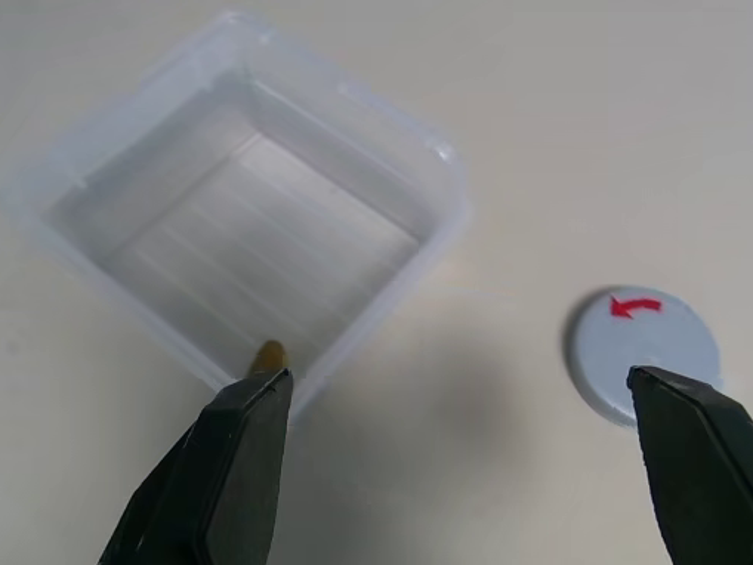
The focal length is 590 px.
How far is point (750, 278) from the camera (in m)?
0.217
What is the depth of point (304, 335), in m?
0.200
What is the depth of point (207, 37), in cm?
19.7
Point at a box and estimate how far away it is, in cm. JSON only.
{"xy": [246, 222], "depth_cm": 21.7}
